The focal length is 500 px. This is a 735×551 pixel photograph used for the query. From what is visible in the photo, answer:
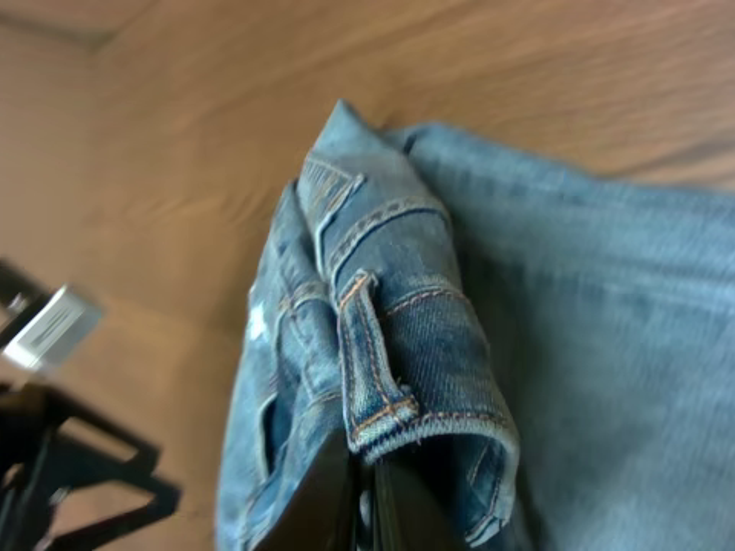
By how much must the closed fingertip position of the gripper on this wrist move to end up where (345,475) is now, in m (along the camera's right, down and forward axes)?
(-0.002, -0.005, -0.023)

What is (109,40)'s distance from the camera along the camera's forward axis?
673 millimetres

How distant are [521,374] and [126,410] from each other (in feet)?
1.612

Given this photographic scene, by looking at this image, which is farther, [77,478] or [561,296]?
[77,478]

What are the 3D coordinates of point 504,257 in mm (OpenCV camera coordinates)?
(53, -7, 194)

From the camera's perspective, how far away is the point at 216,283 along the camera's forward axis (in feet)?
1.387

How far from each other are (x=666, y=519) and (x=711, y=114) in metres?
0.142

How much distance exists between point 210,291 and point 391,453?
0.375 metres

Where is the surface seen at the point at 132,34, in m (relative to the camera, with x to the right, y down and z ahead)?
(-0.294, -0.302, 0.612)

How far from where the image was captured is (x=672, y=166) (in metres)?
0.190

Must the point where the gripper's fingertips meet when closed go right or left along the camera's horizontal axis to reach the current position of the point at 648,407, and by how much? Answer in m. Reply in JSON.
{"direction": "right", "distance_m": 0.088}

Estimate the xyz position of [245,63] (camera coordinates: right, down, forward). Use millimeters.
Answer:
(-103, -179, 415)

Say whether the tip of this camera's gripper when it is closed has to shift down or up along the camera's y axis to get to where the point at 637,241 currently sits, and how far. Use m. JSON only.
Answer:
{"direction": "up", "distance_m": 0.046}

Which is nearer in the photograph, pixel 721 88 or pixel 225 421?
pixel 721 88

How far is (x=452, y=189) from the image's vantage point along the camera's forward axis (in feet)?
0.701

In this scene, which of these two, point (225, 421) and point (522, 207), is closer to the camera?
point (522, 207)

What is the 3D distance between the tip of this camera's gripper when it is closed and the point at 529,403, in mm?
105

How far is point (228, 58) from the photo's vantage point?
1.427 ft

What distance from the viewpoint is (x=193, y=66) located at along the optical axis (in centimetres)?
48.3

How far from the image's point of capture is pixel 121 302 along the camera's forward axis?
1.876ft

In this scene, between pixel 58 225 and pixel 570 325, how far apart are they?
82.3cm

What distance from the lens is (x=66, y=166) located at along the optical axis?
2.544ft

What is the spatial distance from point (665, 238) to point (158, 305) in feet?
1.520

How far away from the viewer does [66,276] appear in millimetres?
732

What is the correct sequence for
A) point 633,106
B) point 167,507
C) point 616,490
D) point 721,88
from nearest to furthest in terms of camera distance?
point 616,490 → point 721,88 → point 633,106 → point 167,507

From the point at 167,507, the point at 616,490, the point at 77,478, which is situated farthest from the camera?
the point at 167,507

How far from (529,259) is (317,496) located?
142 mm
